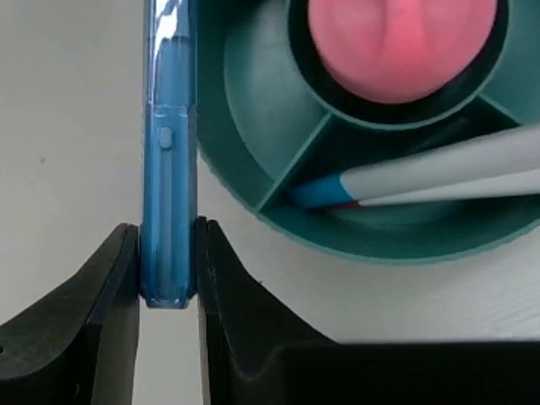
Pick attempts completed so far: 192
(1) Can you tell how far the point at (169, 116) is from the camera? In cm, please.
Solution: 13.3
(2) camera to the spot at (150, 20) distance pls
In cm, please.
Solution: 13.4
(3) Ranking the organizer at (416, 246) and the spot at (72, 339) by distance from the camera, which comes out farther?
Solution: organizer at (416, 246)
(4) How far does the spot at (328, 237) lie from the point of view of this shot? In cm, please.
Solution: 22.2
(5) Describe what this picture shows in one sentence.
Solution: A black gripper holds a translucent blue pen-like object upright in the view, beside a round teal divided container with white marker-like items and a pink object in it, on a pale surface.
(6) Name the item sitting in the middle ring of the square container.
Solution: The container is round, not square, and its middle ring holds a smooth pink object.
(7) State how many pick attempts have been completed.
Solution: 192 pick attempts
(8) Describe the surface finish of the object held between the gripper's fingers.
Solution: Smooth, shiny and translucent
